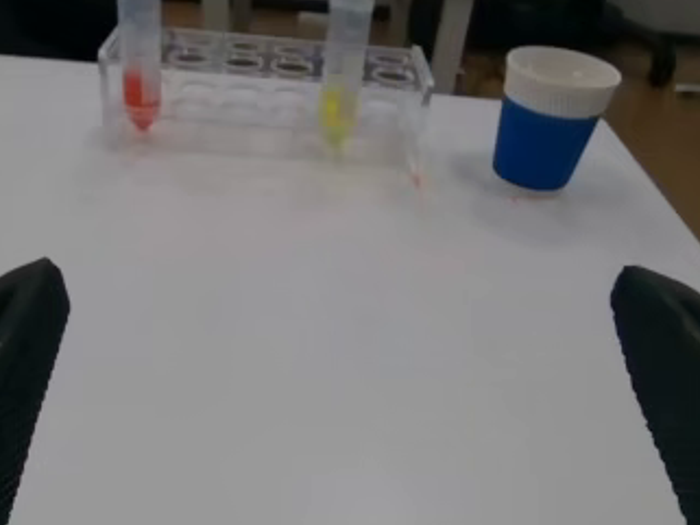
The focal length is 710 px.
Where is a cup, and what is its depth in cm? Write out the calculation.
Location: (561, 81)
Endpoints: (547, 190), (565, 52)
Apparent size = sqrt((565 - 547)**2 + (190 - 52)**2) = 139 px
Real size ~ 9.9 cm
Depth = focal length * real size / apparent size = 710 * 9.9 / 139 = 50.6 cm
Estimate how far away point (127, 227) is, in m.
0.463
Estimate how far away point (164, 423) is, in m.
0.334
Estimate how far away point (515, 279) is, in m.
0.449
